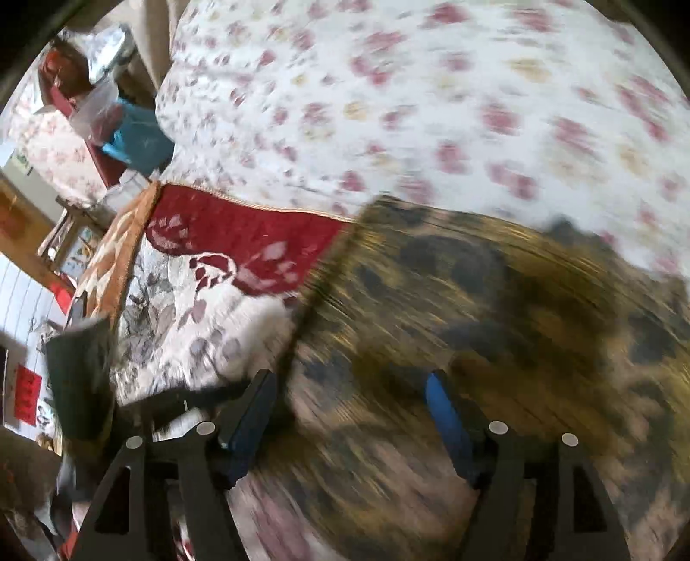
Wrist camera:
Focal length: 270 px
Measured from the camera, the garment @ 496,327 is 148 mm away.
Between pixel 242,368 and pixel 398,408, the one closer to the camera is pixel 398,408.
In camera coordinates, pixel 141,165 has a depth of 636 mm.
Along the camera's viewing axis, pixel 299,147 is 282 mm out.
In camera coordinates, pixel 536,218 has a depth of 179 mm.
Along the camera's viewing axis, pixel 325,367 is 180 mm out.
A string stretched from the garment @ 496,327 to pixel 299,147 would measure 290 mm.
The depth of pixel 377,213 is 231 mm.
